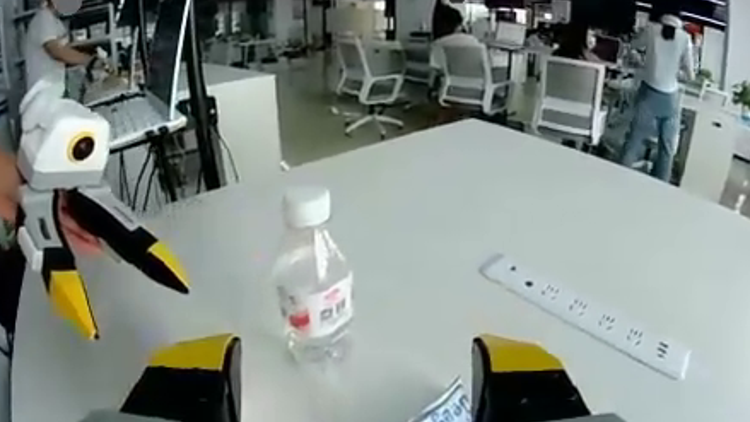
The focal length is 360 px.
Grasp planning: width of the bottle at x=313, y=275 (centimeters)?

Around 5.7cm across.

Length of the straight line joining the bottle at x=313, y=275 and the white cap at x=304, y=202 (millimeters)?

Roughly 55mm in a straight line.

